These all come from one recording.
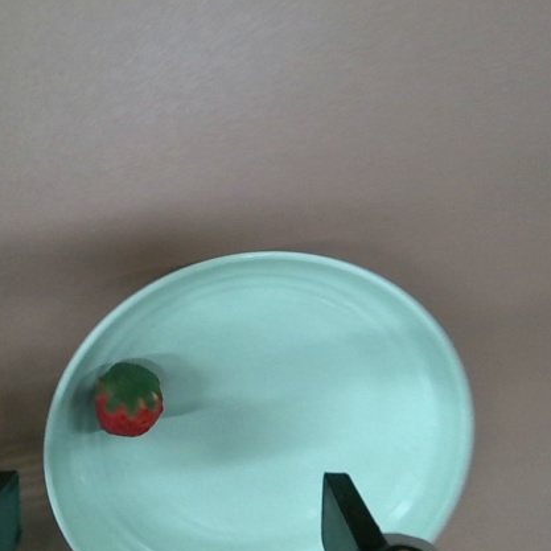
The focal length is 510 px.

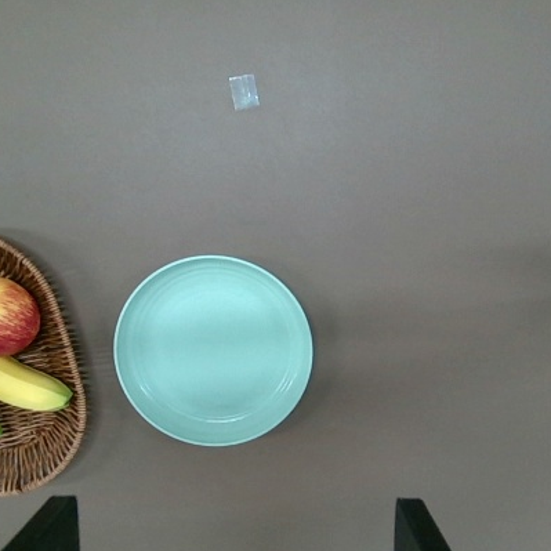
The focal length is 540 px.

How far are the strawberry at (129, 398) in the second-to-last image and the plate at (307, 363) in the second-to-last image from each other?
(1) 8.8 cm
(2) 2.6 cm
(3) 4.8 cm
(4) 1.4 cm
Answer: (1) 8.8 cm
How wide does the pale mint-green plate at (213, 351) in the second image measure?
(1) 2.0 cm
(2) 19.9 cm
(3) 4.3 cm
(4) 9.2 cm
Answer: (2) 19.9 cm
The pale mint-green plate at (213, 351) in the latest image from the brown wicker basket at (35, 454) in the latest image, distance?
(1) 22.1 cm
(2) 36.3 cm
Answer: (1) 22.1 cm
